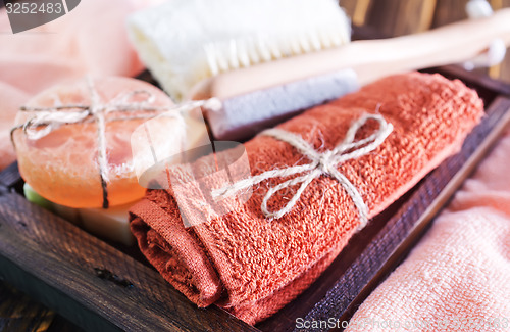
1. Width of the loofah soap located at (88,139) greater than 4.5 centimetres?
Yep
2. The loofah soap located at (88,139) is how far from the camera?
Around 34.4 centimetres
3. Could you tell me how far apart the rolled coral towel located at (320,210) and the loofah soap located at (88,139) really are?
Around 11.6 centimetres
